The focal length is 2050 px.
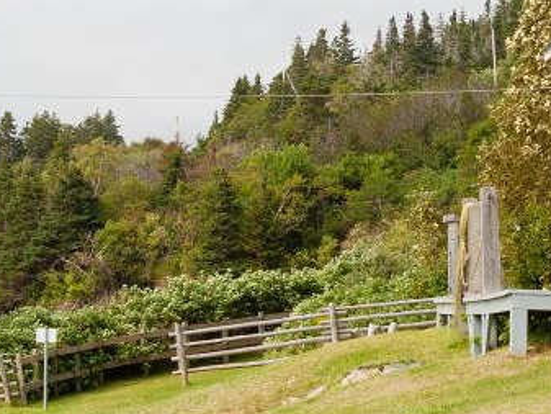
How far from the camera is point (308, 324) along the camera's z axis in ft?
126

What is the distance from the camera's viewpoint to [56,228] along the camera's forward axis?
245 feet

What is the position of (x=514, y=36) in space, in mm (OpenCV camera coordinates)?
(4761, -3381, 40534)

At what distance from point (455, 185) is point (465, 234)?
52.9 meters

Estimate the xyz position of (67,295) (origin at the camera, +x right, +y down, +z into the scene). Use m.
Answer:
(-7.14, 3.06, 71.95)

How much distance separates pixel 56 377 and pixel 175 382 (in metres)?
2.66

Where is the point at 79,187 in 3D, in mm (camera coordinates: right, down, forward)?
(-7467, -759, 79571)

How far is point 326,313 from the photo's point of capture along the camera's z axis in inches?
1486

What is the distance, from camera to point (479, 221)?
23.7 m

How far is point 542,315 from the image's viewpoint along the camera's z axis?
20.0 metres

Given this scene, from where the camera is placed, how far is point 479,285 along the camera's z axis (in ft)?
74.6

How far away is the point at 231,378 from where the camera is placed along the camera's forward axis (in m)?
31.3

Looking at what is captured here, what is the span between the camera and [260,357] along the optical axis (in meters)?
38.7

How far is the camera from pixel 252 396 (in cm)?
2405
